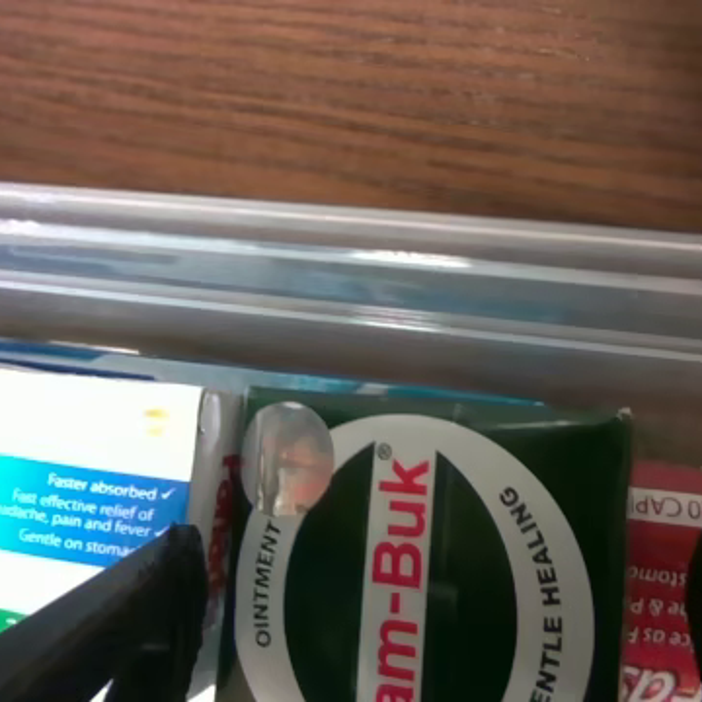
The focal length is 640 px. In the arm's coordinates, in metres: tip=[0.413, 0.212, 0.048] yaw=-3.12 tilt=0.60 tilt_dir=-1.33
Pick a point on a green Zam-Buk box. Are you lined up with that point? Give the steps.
Green Zam-Buk box: at (431, 582)
Going straight down, the gripper lands at: (443, 580)
Error right in the image ≈ 0.000 m
Error up in the image ≈ 0.002 m
Image right, in the arm's axes = (cos(yaw), sin(yaw)) = (cos(-3.12), sin(-3.12)) = (-1.000, -0.022)
Image up, in the arm's axes = (-sin(yaw), cos(yaw)) = (0.022, -1.000)
Move = error right × image right + error up × image up = 0.000 × (-1.000, -0.022) + 0.002 × (0.022, -1.000) = (0.000, -0.002) m
Target = tip + move = (0.413, 0.212) + (0.000, -0.002) = (0.413, 0.210) m
Length of the move = √(0.000² + (-0.002)²) = 0.002 m
Lined up (within 0.02 m)? 0.002 < 0.02, so yes
